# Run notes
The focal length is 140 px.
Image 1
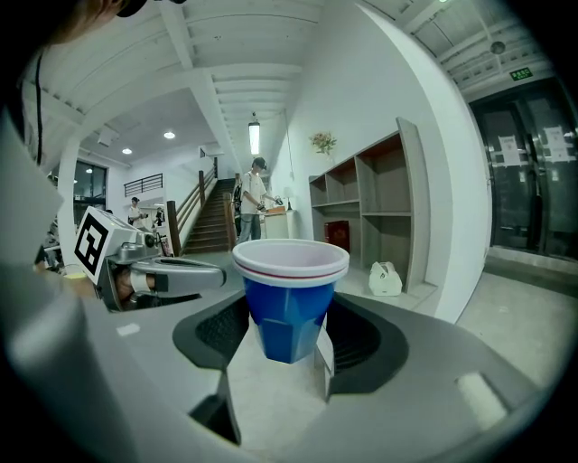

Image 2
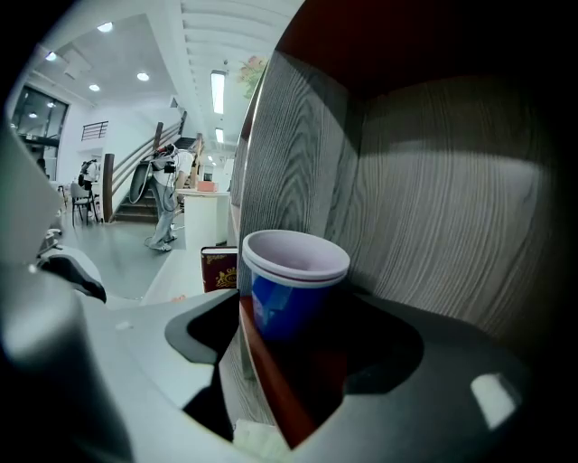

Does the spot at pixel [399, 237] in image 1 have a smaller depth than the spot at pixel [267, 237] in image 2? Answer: Nope.
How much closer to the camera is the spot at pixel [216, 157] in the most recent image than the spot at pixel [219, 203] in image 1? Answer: 0.88 m.
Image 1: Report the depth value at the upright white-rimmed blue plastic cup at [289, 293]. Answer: 0.06 m.
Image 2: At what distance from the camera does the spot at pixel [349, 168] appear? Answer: 0.15 m.
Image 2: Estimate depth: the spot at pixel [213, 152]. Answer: 3.00 m.
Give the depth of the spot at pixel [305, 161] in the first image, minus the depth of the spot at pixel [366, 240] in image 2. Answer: 1.29 m.
